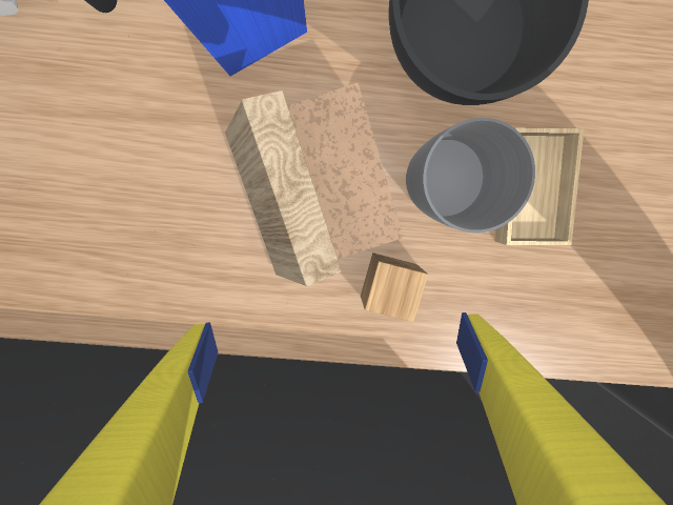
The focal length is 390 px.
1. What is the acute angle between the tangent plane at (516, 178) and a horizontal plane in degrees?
89
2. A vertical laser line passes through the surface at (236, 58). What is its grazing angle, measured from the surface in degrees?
0
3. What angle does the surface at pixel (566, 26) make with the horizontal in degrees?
87
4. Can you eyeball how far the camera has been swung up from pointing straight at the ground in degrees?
10
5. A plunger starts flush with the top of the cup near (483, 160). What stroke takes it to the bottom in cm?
8.2
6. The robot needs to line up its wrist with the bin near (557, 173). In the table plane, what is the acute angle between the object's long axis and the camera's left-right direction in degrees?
90
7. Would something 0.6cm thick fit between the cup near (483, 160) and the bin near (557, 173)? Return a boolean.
True
